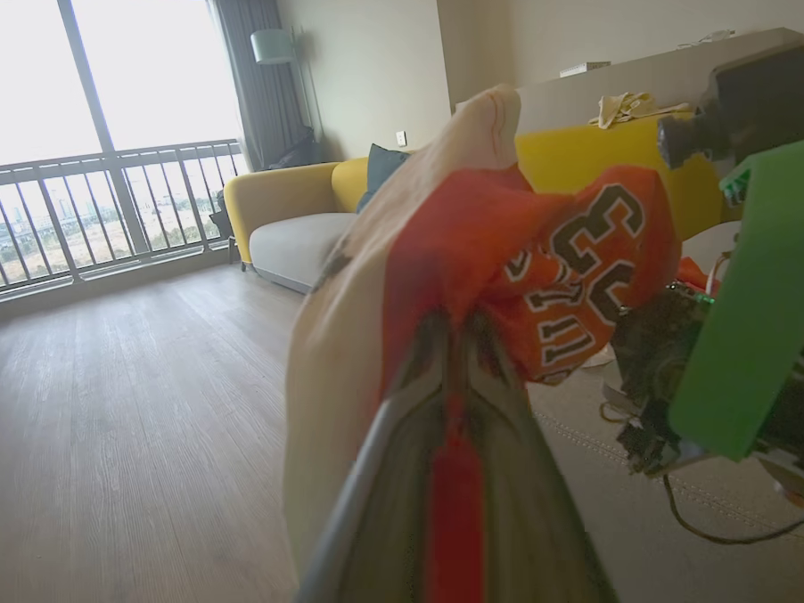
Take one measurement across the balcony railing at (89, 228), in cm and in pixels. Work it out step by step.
True size ≈ 78.4 cm
Opposite edges: (79, 156), (95, 271)
Apparent size = √((95 - 79)² + (271 - 156)²) = 116 px
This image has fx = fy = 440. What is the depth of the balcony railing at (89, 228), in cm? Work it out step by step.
Distance = focal length × true size / apparent size = 440 × 78.4 / 116 = 297.4 cm
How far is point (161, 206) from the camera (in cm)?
319.7
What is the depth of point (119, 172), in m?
3.005
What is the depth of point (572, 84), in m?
1.725
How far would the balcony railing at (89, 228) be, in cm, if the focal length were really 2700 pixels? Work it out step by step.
Distance = focal length × true size / apparent size = 2700 × 78.4 / 116 = 1824.8 cm
